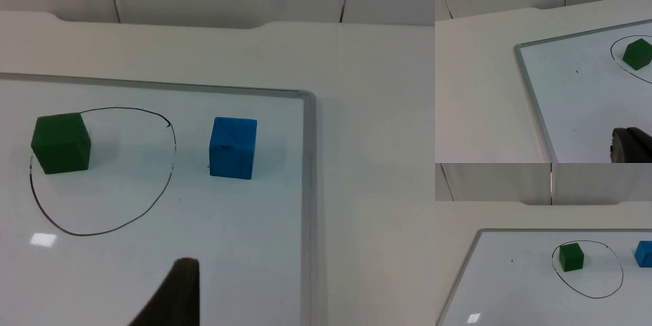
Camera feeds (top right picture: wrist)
(1) Depth to the green cube at column 637, row 54, please.
[a] 507 mm
[b] 739 mm
Solution: a
(2) hey which is further back, pixel column 593, row 9 or pixel column 473, row 61
[a] pixel column 593, row 9
[b] pixel column 473, row 61
Solution: a
(3) I'd like the distance from the camera to pixel column 518, row 137.
[a] 234 mm
[b] 133 mm
[c] 75 mm
[d] 413 mm
Solution: d
